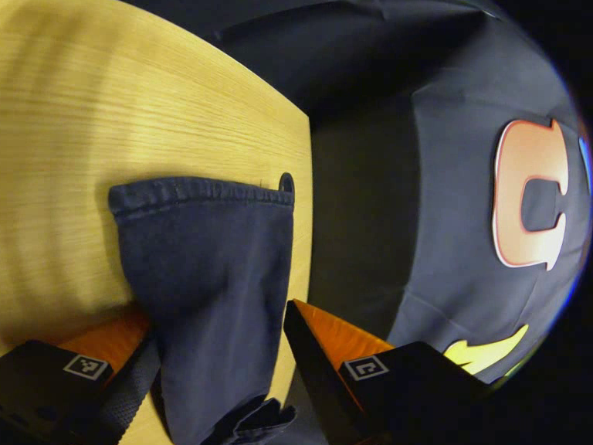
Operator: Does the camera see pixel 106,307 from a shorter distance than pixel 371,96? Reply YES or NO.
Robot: YES.
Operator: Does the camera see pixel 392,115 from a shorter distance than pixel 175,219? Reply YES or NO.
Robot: NO.
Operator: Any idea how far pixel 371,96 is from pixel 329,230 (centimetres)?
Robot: 26.2cm.
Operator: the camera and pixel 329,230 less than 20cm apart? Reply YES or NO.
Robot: NO.
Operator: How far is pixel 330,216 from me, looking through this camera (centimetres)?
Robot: 41.4cm.
